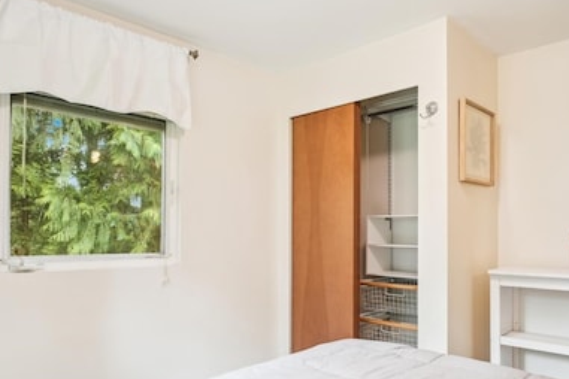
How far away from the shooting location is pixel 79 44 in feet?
7.40

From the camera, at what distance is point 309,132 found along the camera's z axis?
3.16 metres

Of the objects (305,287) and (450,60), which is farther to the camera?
(305,287)

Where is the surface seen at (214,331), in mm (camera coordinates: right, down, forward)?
(-457, 944, 2759)

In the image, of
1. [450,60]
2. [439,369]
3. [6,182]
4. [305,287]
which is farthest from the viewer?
[305,287]

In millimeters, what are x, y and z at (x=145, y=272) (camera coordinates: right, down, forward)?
(-793, 485, 2462)

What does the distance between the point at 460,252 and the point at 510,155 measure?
0.89 meters

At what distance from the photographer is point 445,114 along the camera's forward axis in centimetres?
242

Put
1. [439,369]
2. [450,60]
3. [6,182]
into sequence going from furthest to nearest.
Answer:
1. [450,60]
2. [6,182]
3. [439,369]

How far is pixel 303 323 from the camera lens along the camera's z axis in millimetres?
3031

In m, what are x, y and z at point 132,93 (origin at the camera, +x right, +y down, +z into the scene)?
(-0.82, -0.51, 2.42)

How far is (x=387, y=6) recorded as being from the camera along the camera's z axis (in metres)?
2.37

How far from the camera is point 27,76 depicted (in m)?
2.05

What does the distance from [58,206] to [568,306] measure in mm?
2968

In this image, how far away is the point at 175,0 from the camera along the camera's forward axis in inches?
92.9

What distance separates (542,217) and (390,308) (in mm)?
1162

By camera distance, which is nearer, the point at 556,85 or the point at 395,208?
the point at 556,85

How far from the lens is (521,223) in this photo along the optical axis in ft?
9.12

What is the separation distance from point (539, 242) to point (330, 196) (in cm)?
138

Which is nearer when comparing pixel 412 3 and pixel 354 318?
pixel 412 3

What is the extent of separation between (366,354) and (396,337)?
121 centimetres

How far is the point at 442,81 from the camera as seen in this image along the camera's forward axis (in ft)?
8.04

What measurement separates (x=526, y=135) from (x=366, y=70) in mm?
1136
